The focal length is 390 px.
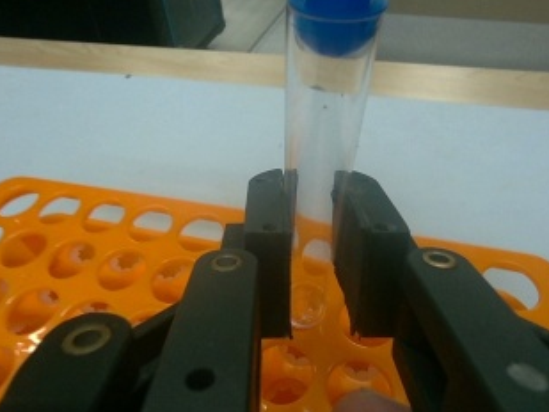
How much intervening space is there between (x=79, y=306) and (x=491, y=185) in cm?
22.0

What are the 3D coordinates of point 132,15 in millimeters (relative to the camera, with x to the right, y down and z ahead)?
(-493, -663, 1345)

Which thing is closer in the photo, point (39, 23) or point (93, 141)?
point (93, 141)

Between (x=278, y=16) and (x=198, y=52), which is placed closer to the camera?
(x=198, y=52)

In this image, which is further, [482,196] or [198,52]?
[198,52]

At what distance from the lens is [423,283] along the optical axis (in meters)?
0.07

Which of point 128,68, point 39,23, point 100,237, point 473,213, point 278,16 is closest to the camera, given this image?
point 100,237

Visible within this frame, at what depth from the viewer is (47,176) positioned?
262 mm

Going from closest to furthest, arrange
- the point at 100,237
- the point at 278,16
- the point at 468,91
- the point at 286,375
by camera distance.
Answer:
1. the point at 286,375
2. the point at 100,237
3. the point at 468,91
4. the point at 278,16

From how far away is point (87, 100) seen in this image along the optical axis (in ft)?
1.08

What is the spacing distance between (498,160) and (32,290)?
25.4 cm

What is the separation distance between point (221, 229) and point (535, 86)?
0.33 m

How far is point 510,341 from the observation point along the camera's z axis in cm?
5.2

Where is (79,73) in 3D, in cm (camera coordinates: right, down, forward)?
(-18.4, -12.5, 36.6)

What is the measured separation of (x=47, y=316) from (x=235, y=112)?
0.676 feet

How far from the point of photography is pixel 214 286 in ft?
0.22

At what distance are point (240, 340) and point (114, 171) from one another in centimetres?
23.5

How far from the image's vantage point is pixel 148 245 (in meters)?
0.15

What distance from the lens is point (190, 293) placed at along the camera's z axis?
64 mm

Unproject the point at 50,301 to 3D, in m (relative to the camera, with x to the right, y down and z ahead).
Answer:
(-0.079, 0.034, 0.137)

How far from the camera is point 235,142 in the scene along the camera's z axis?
27.3 centimetres

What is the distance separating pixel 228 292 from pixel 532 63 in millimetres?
2007

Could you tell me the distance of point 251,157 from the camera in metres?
0.26
